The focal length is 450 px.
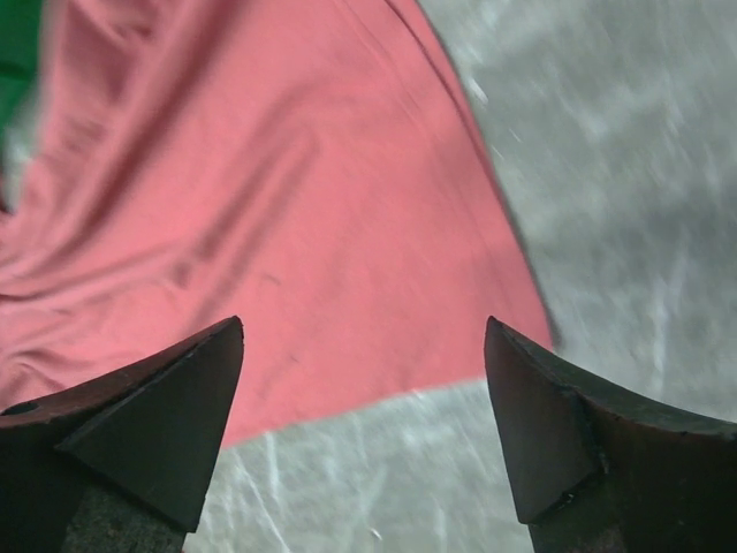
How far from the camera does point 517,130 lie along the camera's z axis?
0.637ft

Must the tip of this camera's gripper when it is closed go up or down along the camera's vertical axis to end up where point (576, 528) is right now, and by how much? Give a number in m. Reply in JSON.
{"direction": "down", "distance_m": 0.027}

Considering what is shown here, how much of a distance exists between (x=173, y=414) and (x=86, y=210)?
29.6cm

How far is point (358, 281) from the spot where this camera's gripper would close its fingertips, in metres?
0.10

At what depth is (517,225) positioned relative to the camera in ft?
0.66

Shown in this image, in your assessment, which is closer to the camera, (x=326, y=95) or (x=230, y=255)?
(x=326, y=95)

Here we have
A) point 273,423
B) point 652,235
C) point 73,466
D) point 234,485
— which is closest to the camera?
point 73,466

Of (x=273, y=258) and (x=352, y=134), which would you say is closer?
(x=352, y=134)

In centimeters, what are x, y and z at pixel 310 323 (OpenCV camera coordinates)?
(-4.1, 2.9, 27.3)

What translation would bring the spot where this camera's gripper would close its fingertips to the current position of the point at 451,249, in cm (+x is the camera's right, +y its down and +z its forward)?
(4.1, -3.1, 7.0)

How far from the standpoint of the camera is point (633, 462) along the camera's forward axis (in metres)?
0.06

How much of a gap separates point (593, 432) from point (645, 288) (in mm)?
134

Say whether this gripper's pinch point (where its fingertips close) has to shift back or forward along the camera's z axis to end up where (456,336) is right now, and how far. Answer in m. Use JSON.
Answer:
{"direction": "forward", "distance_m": 0.079}

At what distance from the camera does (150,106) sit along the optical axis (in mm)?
276

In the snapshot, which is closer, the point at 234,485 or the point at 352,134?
the point at 352,134

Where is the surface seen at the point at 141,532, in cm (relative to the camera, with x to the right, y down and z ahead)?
(-4.6, 5.0, 8.7)

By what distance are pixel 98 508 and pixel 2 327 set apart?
1.807ft

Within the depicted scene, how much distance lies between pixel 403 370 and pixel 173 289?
188 mm

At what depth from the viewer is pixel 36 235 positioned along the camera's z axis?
39.0cm

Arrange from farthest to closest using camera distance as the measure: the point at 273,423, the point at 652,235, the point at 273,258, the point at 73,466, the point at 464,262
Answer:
the point at 273,423 > the point at 273,258 > the point at 464,262 > the point at 652,235 > the point at 73,466

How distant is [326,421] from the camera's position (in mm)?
283

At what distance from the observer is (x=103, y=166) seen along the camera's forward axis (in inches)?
12.01

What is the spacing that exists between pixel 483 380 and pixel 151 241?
0.25 m

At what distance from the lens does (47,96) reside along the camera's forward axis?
0.921ft

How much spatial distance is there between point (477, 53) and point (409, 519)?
253 mm

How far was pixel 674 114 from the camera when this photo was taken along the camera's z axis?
0.17m

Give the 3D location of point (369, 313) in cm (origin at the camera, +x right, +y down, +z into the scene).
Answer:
(-0.5, 2.2, 25.1)
